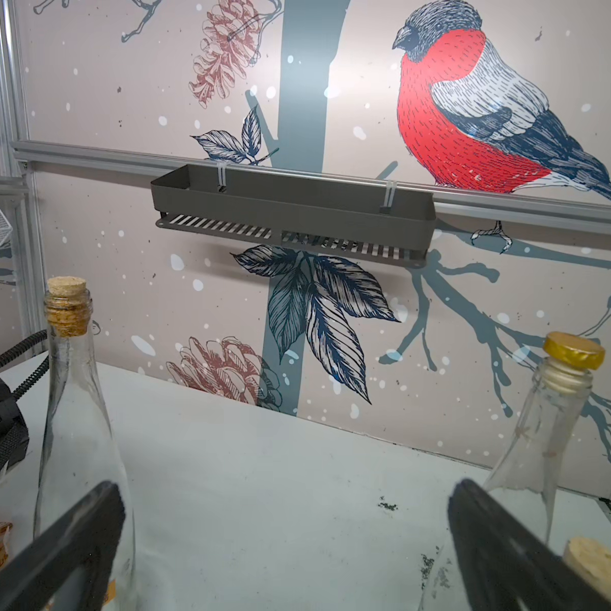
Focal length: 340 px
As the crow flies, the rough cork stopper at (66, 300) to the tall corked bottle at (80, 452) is 0.11 metres.
